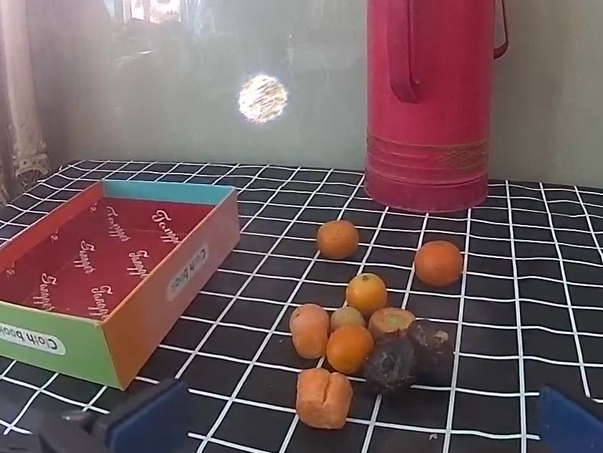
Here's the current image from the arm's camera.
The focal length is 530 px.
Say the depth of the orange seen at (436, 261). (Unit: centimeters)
43.9 centimeters
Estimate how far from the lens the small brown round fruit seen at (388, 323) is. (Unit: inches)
14.4 inches
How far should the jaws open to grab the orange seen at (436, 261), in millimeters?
41 millimeters
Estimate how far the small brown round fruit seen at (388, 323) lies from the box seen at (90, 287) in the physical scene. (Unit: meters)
0.277 meters
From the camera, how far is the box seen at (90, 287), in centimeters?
43.8 centimeters
